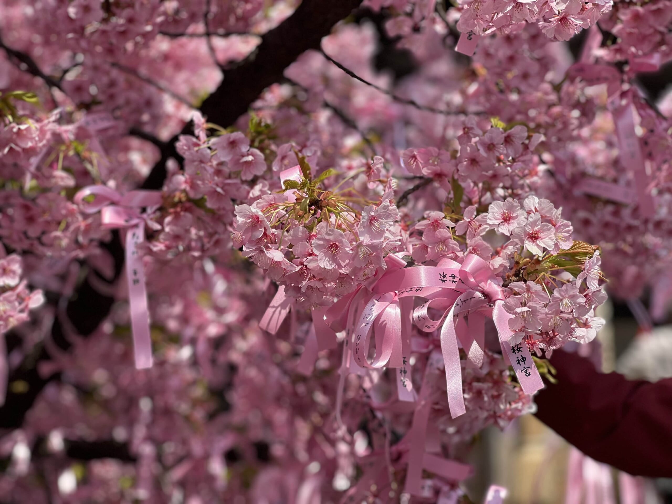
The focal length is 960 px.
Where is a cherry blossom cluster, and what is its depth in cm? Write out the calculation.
Pixel: (525, 266)
Edges: (427, 212), (603, 323)
Size in the image = sqrt((603 - 427)^2 + (323 - 212)^2) = 208 px
Actual size: about 15.0 cm
Distance from the camera = focal length * actual size / size in the image = 960 * 15.0 / 208 = 69.2 cm
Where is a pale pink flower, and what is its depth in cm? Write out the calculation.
Pixel: (535, 235)
Edges: (513, 230), (554, 240)
Size in the image = sqrt((554 - 513)^2 + (240 - 230)^2) = 42 px
Actual size: about 3.0 cm
Distance from the camera = focal length * actual size / size in the image = 960 * 3.0 / 42 = 68.6 cm
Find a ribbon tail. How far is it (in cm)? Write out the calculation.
Pixel: (138, 298)
Edges: (134, 226), (143, 367)
Size in the image = sqrt((143 - 134)^2 + (367 - 226)^2) = 141 px
Actual size: about 12.5 cm
Distance from the camera = focal length * actual size / size in the image = 960 * 12.5 / 141 = 85.1 cm
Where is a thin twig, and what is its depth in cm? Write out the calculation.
Pixel: (390, 93)
Edges: (320, 50), (481, 112)
Size in the image = sqrt((481 - 320)^2 + (112 - 50)^2) = 173 px
Actual size: about 17.3 cm
Distance from the camera = focal length * actual size / size in the image = 960 * 17.3 / 173 = 96.0 cm
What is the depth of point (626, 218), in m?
1.05
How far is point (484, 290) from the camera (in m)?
0.71
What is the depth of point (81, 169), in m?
0.96
